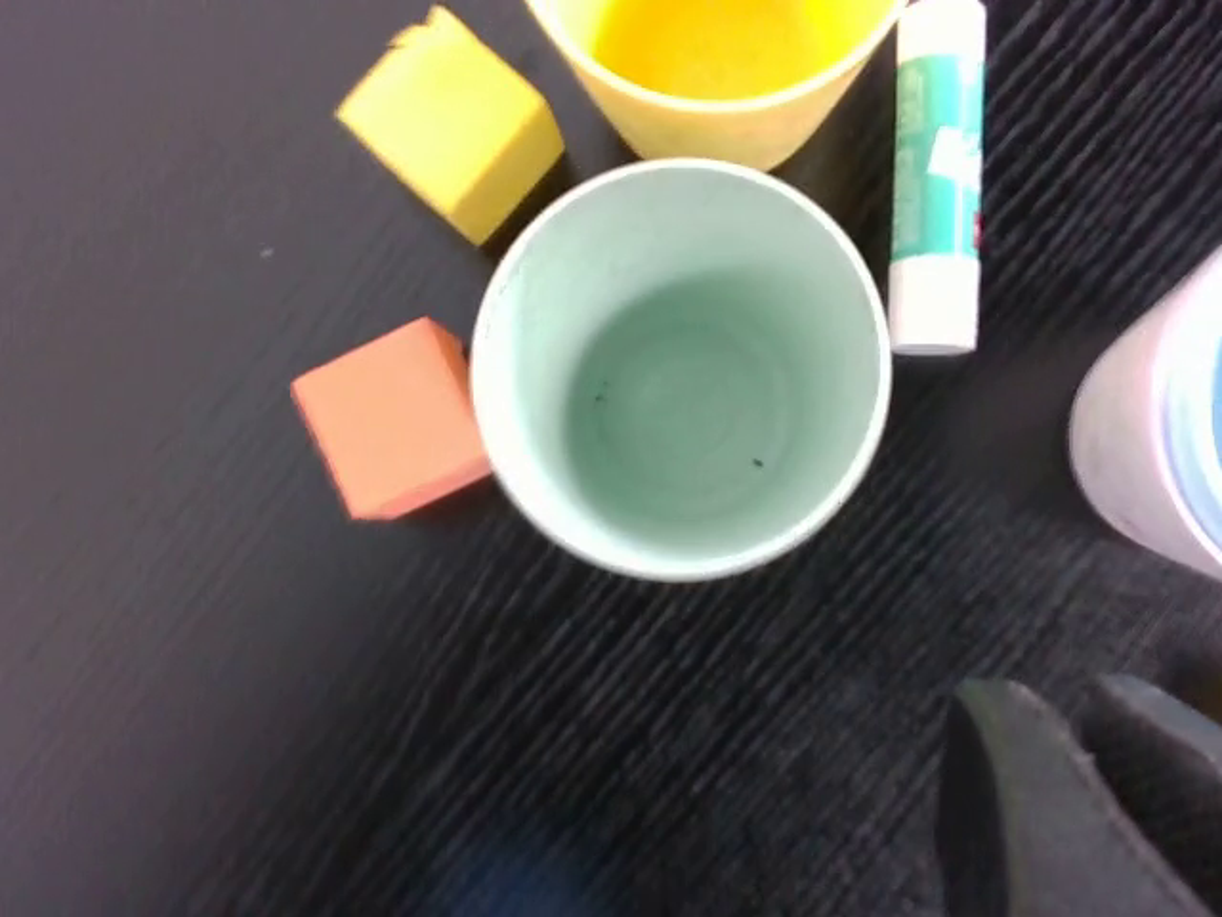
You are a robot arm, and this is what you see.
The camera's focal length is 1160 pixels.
If an object at the centre and the orange block at x=392, y=419 were listed from right to left, would the orange block at x=392, y=419 be listed after or before the centre object? Answer: After.
Tap the orange block at x=392, y=419 on its right side, camera view. Does the orange block at x=392, y=419 end up farther or closer, relative to the yellow cup at x=716, y=65? Answer: Farther.
So that the arms' paths don't cross, which object should the left-hand arm in the image handle, the green cup at x=682, y=392 or the yellow block at x=453, y=119? Answer: The yellow block.
Which side of the yellow block at x=453, y=119, left or right from the camera's view, is nearer to the green cup at x=682, y=392 for a hand to reach in? Answer: Right.
